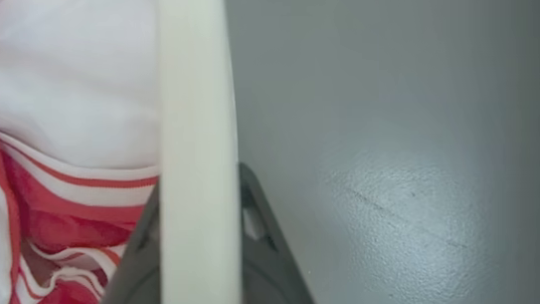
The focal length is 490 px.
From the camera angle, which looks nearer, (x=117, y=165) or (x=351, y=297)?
(x=117, y=165)

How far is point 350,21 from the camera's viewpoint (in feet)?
0.694

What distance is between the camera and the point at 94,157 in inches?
6.46

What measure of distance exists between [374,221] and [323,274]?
0.031m

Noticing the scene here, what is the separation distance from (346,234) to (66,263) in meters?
0.115

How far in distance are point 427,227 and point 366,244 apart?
0.025 meters

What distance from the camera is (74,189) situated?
0.166 meters

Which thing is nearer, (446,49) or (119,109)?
(119,109)

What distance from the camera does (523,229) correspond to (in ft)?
0.678

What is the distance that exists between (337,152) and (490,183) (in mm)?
59

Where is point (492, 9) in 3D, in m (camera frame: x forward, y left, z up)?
(0.207, -0.087, 0.057)

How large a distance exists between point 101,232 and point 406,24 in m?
0.147

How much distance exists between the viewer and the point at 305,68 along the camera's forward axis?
213 millimetres

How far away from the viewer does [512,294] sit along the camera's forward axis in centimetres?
20.7

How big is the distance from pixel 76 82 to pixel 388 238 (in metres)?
0.139

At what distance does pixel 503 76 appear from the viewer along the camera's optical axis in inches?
8.13

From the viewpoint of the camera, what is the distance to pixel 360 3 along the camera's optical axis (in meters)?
0.211

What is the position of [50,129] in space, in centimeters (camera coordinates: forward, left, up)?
(16.1, 7.6, 0.8)

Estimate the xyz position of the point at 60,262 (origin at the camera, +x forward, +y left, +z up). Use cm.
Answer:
(18.1, 8.1, -4.3)

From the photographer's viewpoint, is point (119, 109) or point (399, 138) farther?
point (399, 138)

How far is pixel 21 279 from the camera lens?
17.6cm
